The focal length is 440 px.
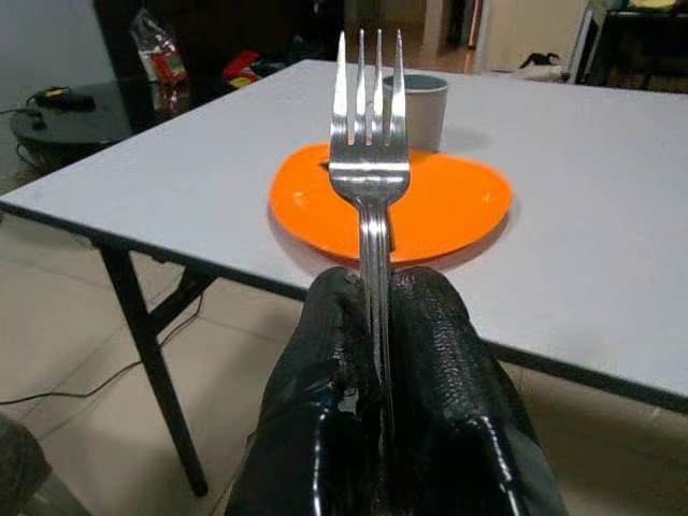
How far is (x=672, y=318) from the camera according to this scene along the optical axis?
0.909 feet

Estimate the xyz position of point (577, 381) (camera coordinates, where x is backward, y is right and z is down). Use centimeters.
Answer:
(-25.2, 13.5, 7.3)

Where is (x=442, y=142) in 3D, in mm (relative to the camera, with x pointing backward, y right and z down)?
(-522, 118, -134)

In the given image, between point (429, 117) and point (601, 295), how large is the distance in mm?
251

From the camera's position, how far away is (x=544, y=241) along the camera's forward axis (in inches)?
13.86

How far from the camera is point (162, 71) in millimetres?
1635

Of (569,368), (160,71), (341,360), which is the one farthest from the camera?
(160,71)

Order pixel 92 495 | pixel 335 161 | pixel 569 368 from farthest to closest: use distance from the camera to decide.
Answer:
pixel 92 495, pixel 569 368, pixel 335 161

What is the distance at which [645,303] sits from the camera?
0.949ft

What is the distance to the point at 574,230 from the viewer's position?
36.4 centimetres

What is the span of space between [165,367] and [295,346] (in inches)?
27.08

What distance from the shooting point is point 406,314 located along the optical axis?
0.256 feet

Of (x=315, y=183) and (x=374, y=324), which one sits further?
(x=315, y=183)

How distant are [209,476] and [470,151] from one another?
0.744m

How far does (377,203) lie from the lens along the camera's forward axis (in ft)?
0.382

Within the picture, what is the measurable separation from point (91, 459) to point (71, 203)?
668mm

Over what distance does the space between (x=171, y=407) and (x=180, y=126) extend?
1.453ft

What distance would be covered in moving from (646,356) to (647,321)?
0.032 meters

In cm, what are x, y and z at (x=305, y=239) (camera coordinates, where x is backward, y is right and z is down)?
(-33.4, -2.9, -1.2)

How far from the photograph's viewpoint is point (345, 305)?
0.076 meters

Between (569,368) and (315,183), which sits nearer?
(569,368)

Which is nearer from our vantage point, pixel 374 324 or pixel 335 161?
pixel 374 324

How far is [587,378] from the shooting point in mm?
248
